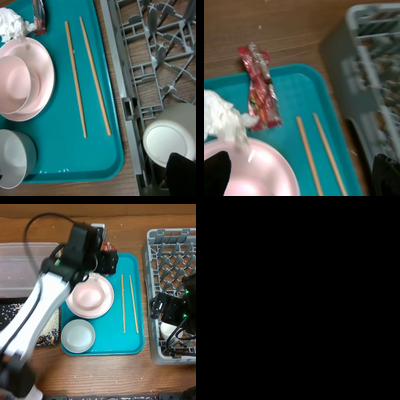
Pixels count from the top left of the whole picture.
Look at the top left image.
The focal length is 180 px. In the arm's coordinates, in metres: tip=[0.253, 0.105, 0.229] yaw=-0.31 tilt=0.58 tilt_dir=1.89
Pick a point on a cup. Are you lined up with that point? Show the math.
Cup: pixel (178, 133)
Where the gripper would land: (129, 121)
Error right in the picture ≈ 0.062 m
Error up in the picture ≈ -0.001 m
Picture right, in the arm's axes = (cos(yaw), sin(yaw)) = (cos(-0.31), sin(-0.31)) = (0.952, -0.305)
Picture up, in the arm's axes = (-sin(yaw), cos(yaw)) = (0.305, 0.952)
Move = error right × picture right + error up × picture up = 0.062 × (0.952, -0.305) + (-0.001) × (0.305, 0.952) = (0.059, -0.020) m
Target = tip + move = (0.253, 0.105) + (0.059, -0.020) = (0.312, 0.085) m
Length of the move = √(0.059² + (-0.020)²) = 0.062 m
Lined up (within 0.02 m)? 0.062 ≥ 0.02, so no
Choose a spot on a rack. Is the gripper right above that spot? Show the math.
Rack: pixel (192, 49)
Where the gripper would land: (129, 121)
Error right in the picture ≈ 0.094 m
Error up in the picture ≈ 0.113 m
Picture right, in the arm's axes = (cos(yaw), sin(yaw)) = (cos(-0.31), sin(-0.31)) = (0.952, -0.305)
Picture up, in the arm's axes = (-sin(yaw), cos(yaw)) = (0.305, 0.952)
Move = error right × picture right + error up × picture up = 0.094 × (0.952, -0.305) + 0.113 × (0.305, 0.952) = (0.124, 0.079) m
Target = tip + move = (0.253, 0.105) + (0.124, 0.079) = (0.377, 0.184) m
Length of the move = √(0.124² + 0.079²) = 0.147 m
Lined up (within 0.02 m)? 0.147 ≥ 0.02, so no
